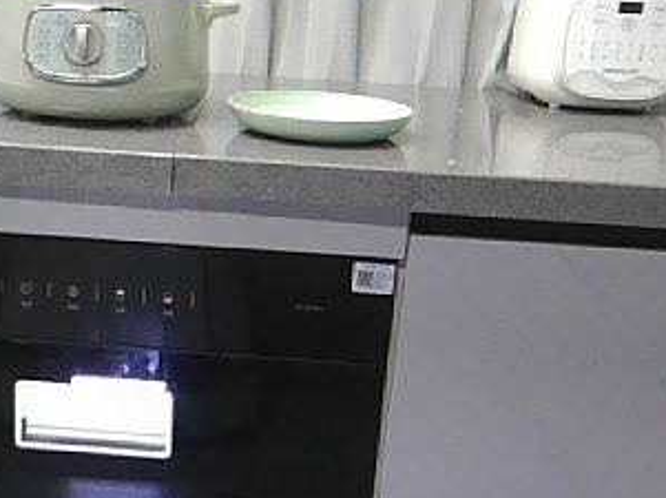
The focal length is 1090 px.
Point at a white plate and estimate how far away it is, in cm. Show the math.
Position in the image: (344, 122)
Endpoints: (232, 110), (406, 122)
Size in pixels = sqrt((406 - 232)**2 + (122 - 110)**2) = 174 px
Physical size ~ 17.7 cm
Depth = focal length * physical size / size in pixels = 1090 * 17.7 / 174 = 110.9 cm
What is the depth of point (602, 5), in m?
1.352
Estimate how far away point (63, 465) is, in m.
1.151
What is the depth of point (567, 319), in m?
1.053
